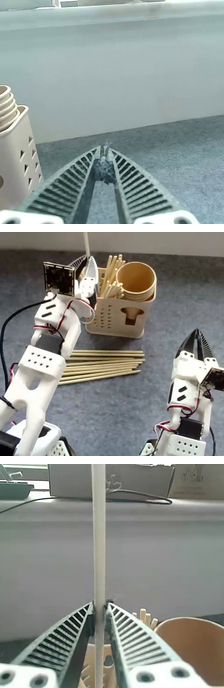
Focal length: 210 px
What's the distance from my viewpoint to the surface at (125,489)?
About 32.3 centimetres.

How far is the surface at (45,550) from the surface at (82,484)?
My estimate is 12.2 centimetres.

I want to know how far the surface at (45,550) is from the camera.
I'd estimate 35.1 centimetres.

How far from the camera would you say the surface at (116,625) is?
Its depth is about 11.1 centimetres.

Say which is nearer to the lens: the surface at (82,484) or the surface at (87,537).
The surface at (82,484), I think.

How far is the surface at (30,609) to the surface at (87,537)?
Best guess: 17.4 centimetres.

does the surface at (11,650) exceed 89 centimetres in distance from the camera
no

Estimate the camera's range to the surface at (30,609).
39.2 centimetres from the camera.

